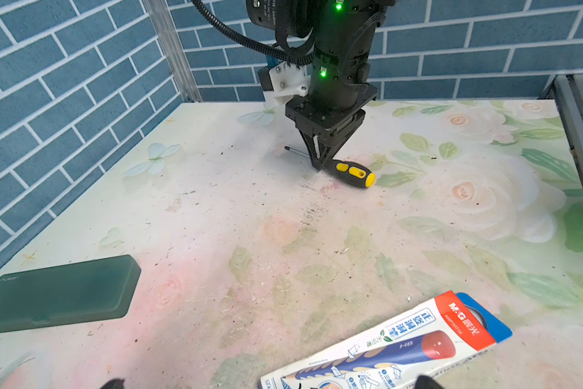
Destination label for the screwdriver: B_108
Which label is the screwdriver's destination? B_108
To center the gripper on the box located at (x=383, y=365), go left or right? Right.
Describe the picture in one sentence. A black robotic gripper is at a yellow and black screwdriver on a floral surface, with a dark green case and a printed white, red and blue package nearby and blue brick-patterned walls behind.
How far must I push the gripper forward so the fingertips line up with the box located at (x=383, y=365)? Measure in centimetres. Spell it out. Nine centimetres.
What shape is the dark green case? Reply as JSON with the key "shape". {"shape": "rectangular with rounded corners"}
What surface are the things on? A pale, floral-patterned surface
